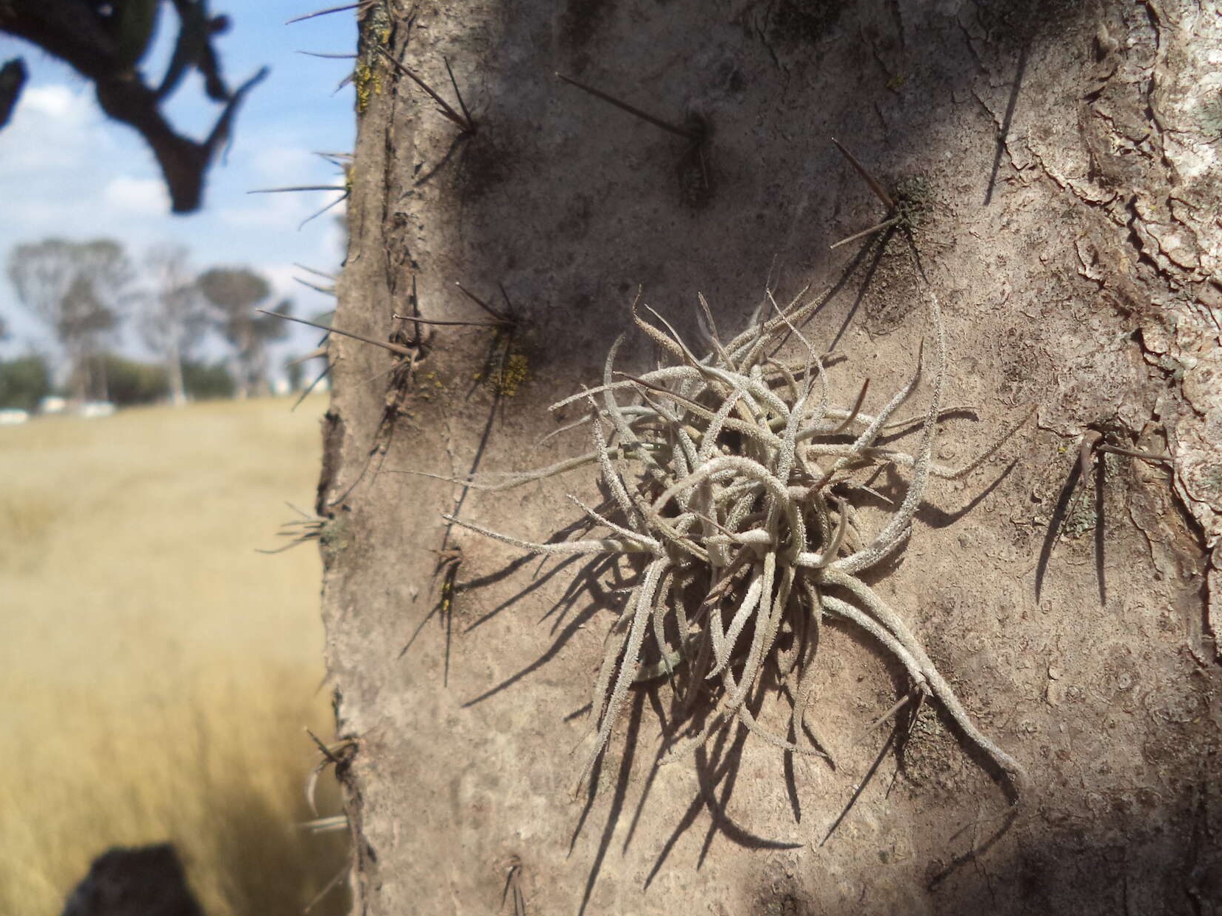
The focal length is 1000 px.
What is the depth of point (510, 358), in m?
0.203
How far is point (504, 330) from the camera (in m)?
0.203
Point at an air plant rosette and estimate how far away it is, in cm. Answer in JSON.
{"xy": [745, 524], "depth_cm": 16.2}
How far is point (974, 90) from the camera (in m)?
0.168
